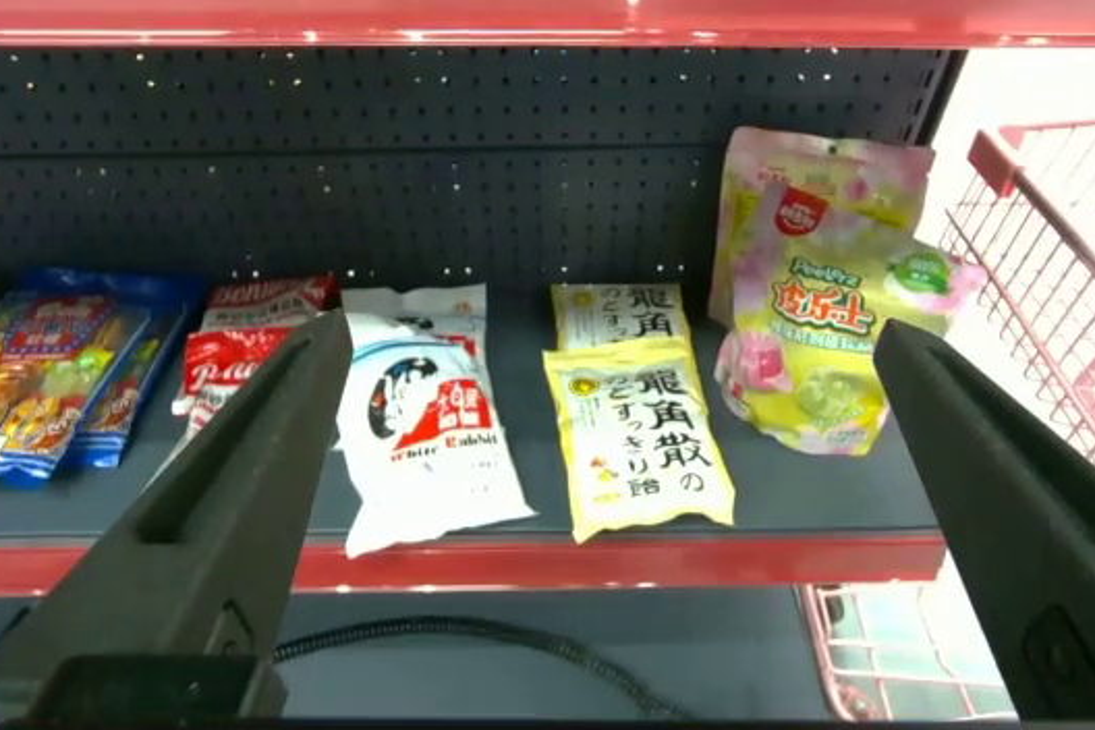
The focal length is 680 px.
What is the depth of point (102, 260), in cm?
63.1
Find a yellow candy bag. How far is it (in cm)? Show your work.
Location: (648, 478)
Endpoints: (563, 451), (708, 426)
Size in the image = √((708 - 563)² + (451 - 426)²) = 147 px
Actual size ≈ 11.6 cm
Depth = focal length · actual size / size in the image = 680 · 11.6 / 147 = 53.7 cm
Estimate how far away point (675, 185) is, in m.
0.594
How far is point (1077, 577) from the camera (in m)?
0.078
